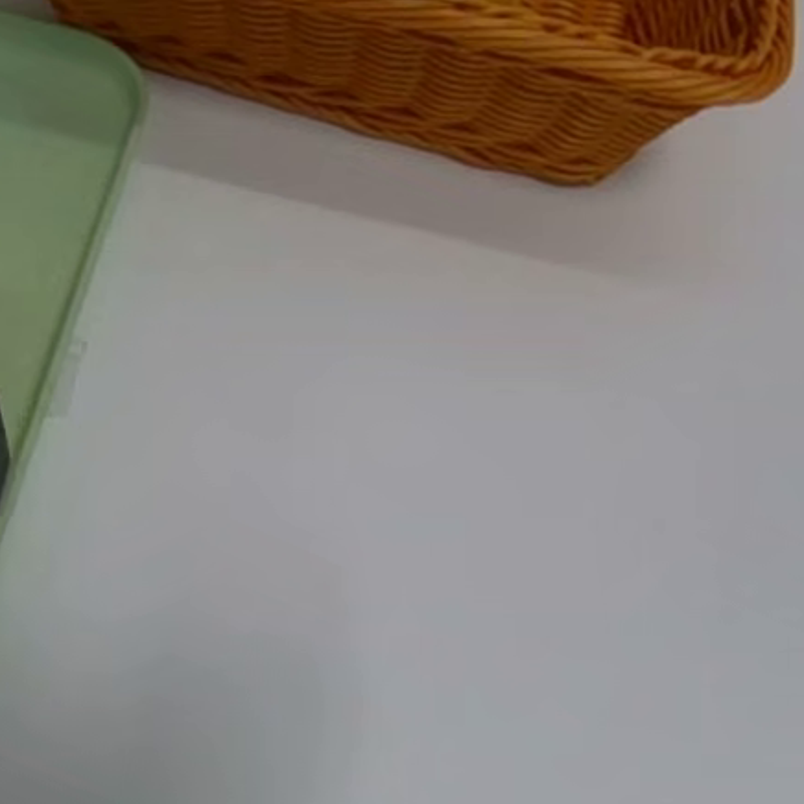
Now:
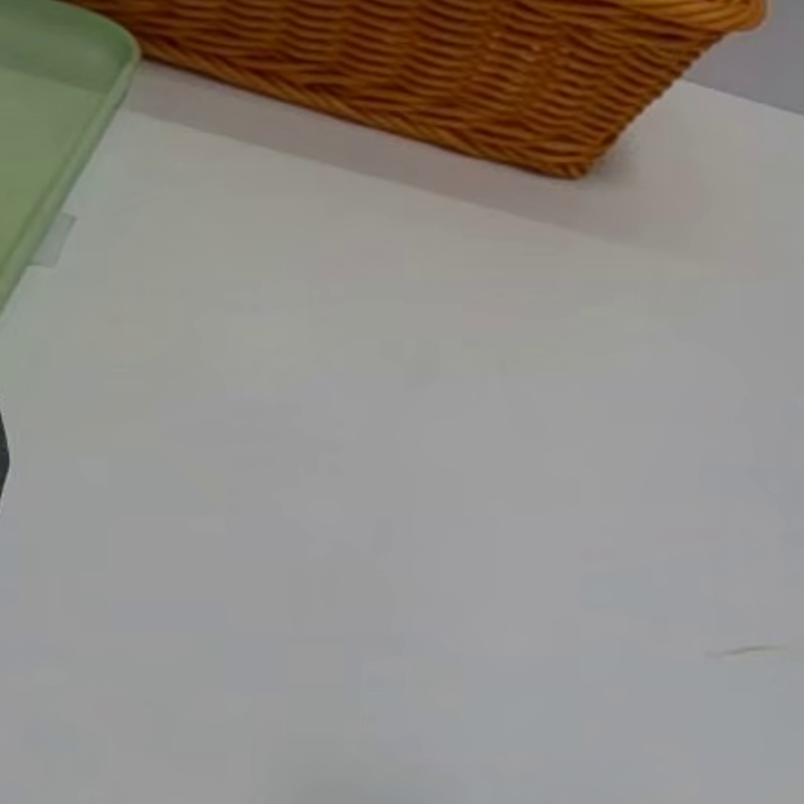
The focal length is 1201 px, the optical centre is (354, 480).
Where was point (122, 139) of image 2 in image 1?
[133, 210]
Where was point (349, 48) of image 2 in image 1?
[359, 81]
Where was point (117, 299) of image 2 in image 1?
[123, 447]
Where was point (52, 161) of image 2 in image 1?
[65, 262]
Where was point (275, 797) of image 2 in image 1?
out of view
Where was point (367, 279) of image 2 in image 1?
[359, 381]
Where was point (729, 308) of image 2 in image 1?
[720, 361]
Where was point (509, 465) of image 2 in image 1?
[463, 614]
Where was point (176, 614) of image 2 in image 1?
out of view
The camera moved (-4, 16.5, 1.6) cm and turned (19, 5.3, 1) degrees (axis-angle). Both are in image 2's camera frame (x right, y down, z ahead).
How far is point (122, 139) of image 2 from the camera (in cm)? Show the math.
In image 1: (133, 210)
Lens distortion: small
Without the rotation = (133, 210) rotated by (-19, -5.3, -1) degrees = (19, 617)
Shift in y = 617 - 139 = 478 px
Pixels from centre = 617 - 480 = 137 px
Depth = (focal length × move down - pixels from centre × move ahead) / shift = (1201 × 16.5 - 137 × 1.6) / 478 = (19816.5 - 219.2) / 478 = 19597.3 / 478 = 41.0 cm
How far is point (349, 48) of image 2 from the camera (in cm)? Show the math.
In image 1: (359, 81)
Lens distortion: small
Without the rotation = (359, 81) rotated by (-19, -5.3, -1) degrees = (246, 493)
Shift in y = 493 - 48 = 445 px
Pixels from centre = 493 - 480 = 13 px
Depth = (focal length × move down - pixels from centre × move ahead) / shift = (1201 × 16.5 - 13 × 1.6) / 445 = (19816.5 - 20.8) / 445 = 19795.7 / 445 = 44.5 cm
